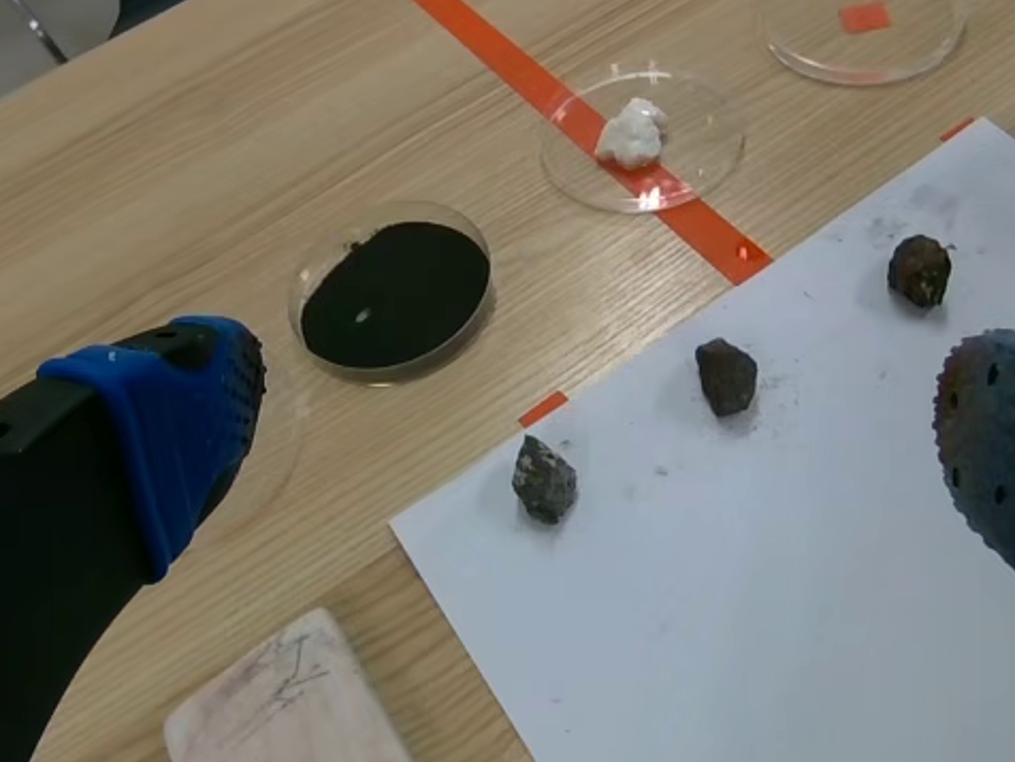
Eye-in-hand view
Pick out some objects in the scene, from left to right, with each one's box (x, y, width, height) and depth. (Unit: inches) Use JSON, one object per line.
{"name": "blue plastic object", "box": [38, 316, 226, 265], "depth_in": 3.8}
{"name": "petri dish", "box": [200, 346, 105, 183], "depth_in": 12.8}
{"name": "petri dish", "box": [290, 203, 205, 183], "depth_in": 14.0}
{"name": "black powder", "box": [301, 222, 189, 147], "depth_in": 14.0}
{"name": "dark rock", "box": [512, 435, 66, 90], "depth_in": 11.1}
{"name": "petri dish", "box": [539, 66, 205, 147], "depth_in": 14.9}
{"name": "white lump", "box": [597, 98, 68, 71], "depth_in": 14.5}
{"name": "dark rock", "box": [695, 339, 62, 79], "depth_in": 11.4}
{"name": "dark rock", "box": [887, 235, 64, 74], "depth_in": 11.8}

